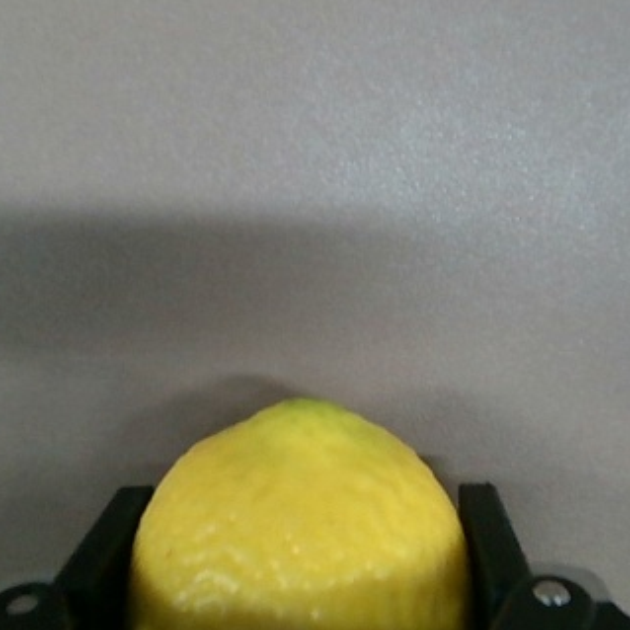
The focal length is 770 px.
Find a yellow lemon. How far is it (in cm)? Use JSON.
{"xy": [295, 559], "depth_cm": 11.5}
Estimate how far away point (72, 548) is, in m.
0.17
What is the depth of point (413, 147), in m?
0.17
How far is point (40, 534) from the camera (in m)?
0.17
